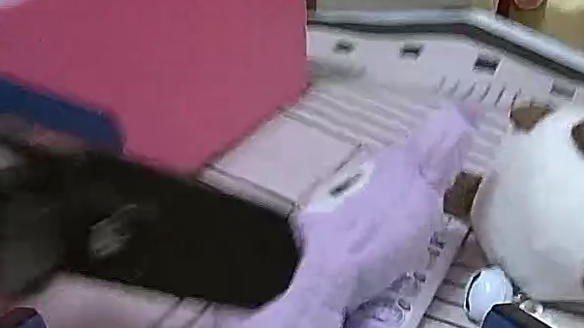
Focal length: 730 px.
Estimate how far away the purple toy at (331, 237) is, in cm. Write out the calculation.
Actual span ≈ 3.9 cm
Endpoints: (302, 205), (383, 292)
Span in pixels = √((383 - 302)² + (292 - 205)²) = 119 px
Depth = focal length × actual span / span in pixels = 730 × 3.9 / 119 = 23.9 cm
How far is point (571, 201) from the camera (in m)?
0.22
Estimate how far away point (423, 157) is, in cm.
22.9
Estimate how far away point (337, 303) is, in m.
0.21
